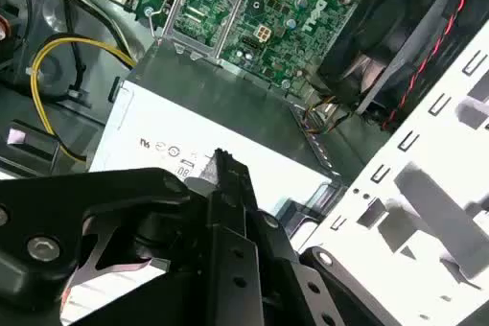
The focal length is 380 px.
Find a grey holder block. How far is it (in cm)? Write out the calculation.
Pixel: (469, 245)
Opposite edges: (430, 229), (459, 207)
Apparent size = √((459 - 430)² + (229 - 207)²) = 36 px
Actual size ≈ 3.0 cm
Distance from the camera = focal length × actual size / apparent size = 380 × 3.0 / 36 = 31.7 cm
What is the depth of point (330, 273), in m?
0.110
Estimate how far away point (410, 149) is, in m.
0.198
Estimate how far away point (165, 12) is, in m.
0.303
